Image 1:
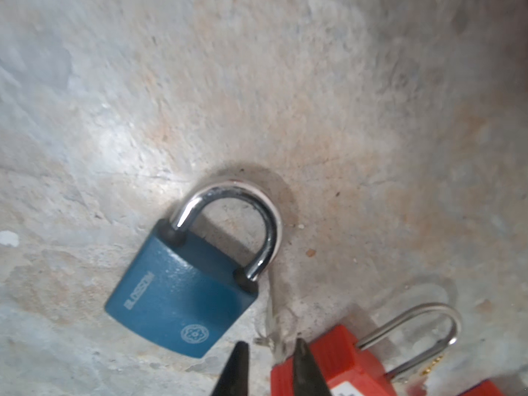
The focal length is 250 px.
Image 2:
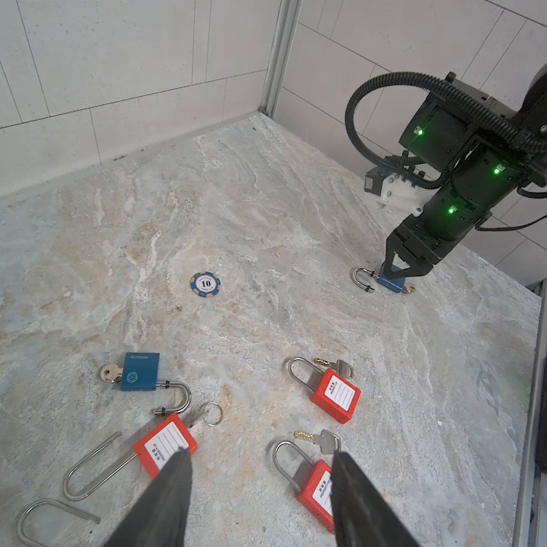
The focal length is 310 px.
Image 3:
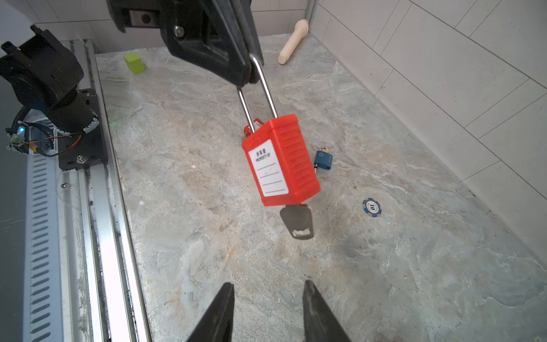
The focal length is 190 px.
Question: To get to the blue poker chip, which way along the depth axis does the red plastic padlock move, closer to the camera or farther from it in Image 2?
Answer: farther

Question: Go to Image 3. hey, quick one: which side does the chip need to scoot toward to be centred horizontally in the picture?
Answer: left

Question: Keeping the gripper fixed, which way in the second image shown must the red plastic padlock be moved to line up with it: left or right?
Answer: right

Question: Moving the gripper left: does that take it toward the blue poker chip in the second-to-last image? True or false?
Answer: true

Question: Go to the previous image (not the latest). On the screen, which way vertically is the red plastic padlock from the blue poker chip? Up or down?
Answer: down

